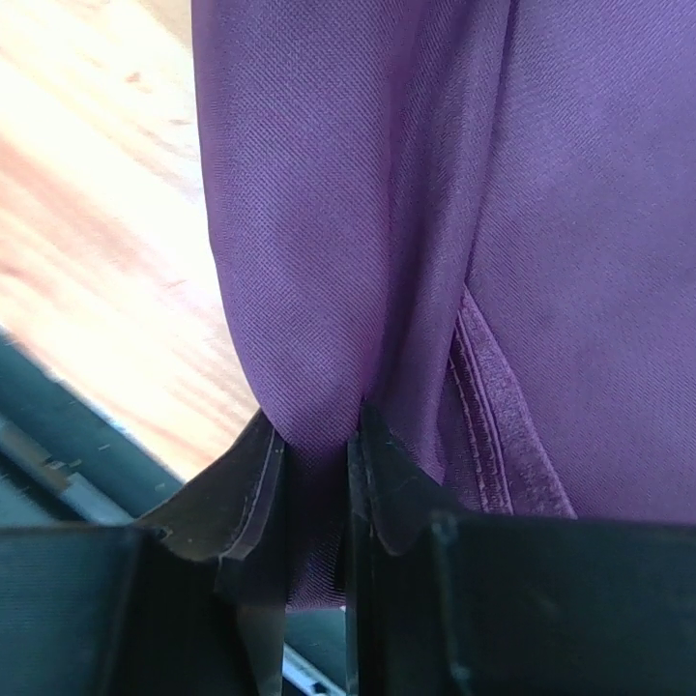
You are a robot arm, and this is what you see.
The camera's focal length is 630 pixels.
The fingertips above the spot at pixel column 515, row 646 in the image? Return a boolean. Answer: True.
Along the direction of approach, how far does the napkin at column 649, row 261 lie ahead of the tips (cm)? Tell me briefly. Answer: Still 1.5 centimeters.
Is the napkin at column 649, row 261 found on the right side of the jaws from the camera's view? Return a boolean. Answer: True
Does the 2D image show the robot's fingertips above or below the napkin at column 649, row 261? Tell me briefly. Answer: The robot's fingertips appear below the napkin at column 649, row 261 in the 2D image.
